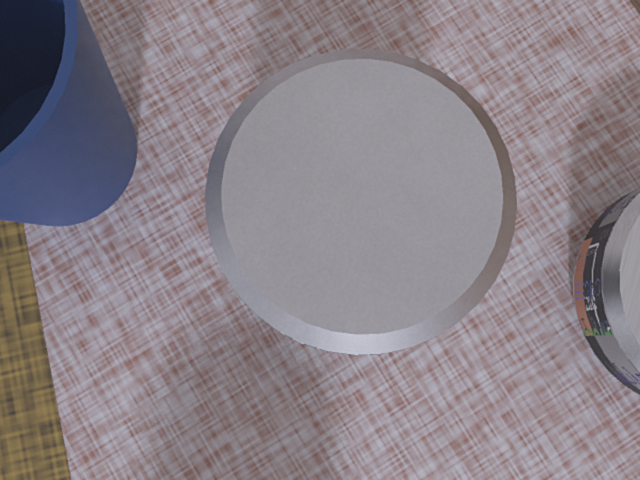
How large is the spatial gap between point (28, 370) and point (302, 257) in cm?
16.2

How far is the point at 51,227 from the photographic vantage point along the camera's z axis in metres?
0.265

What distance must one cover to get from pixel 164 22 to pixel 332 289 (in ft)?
0.593

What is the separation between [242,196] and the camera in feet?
0.467

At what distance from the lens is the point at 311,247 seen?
141 mm

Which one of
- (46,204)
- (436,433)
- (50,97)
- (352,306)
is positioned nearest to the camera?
(352,306)

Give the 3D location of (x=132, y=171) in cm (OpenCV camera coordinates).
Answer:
(-7.2, -2.6, 26.5)

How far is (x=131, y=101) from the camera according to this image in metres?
0.272

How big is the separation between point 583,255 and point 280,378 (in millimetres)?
120

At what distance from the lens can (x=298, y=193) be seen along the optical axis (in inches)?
5.60

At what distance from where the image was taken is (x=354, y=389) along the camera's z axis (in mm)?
256

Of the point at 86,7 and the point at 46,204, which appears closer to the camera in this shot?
the point at 46,204

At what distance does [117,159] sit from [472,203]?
0.456 feet

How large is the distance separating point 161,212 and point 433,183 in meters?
0.149

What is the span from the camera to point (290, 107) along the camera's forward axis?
0.145m

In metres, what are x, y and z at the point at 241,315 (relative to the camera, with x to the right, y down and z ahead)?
(-0.029, 0.028, 0.260)

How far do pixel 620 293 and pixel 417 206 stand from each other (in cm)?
11.8

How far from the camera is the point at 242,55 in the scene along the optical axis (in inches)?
10.84

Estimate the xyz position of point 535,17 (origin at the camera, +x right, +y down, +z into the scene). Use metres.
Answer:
(0.086, -0.089, 0.278)

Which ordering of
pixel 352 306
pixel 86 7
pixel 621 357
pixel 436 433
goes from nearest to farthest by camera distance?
pixel 352 306 < pixel 621 357 < pixel 436 433 < pixel 86 7

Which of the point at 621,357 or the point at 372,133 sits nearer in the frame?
the point at 372,133

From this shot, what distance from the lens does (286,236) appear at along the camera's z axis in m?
0.141

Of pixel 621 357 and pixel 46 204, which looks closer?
pixel 46 204
